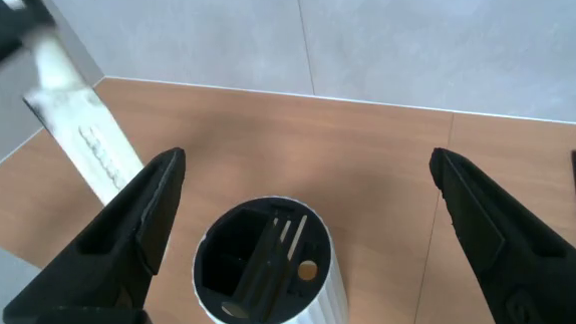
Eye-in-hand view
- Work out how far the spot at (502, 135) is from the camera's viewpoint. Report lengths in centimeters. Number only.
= 64
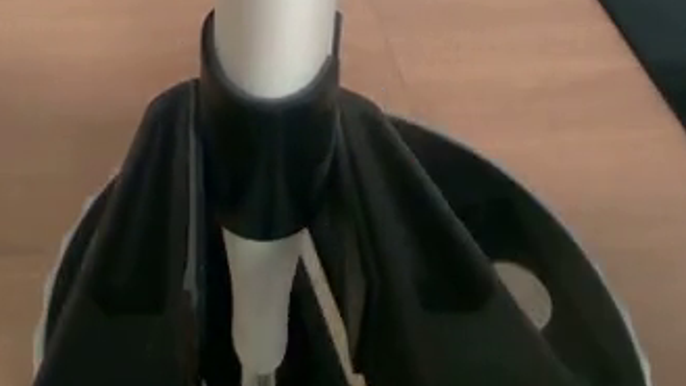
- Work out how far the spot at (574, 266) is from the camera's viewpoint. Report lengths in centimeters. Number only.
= 19
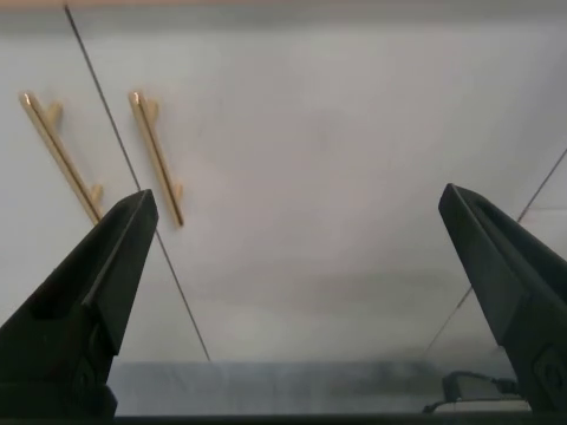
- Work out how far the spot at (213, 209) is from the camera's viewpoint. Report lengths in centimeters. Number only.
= 40
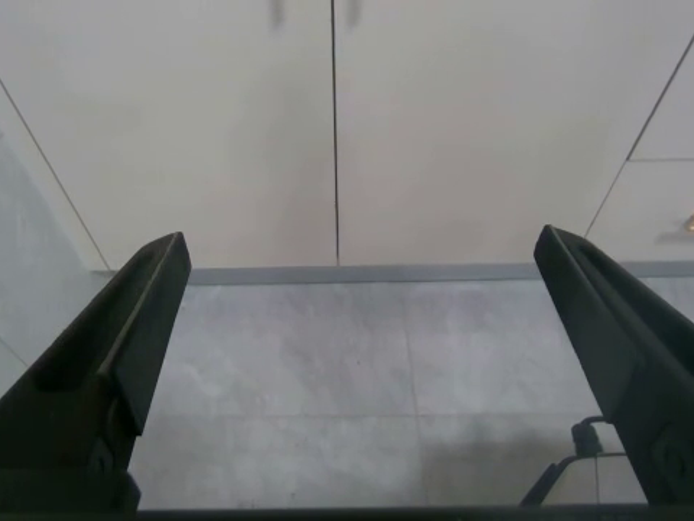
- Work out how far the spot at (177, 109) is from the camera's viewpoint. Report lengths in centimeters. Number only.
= 61
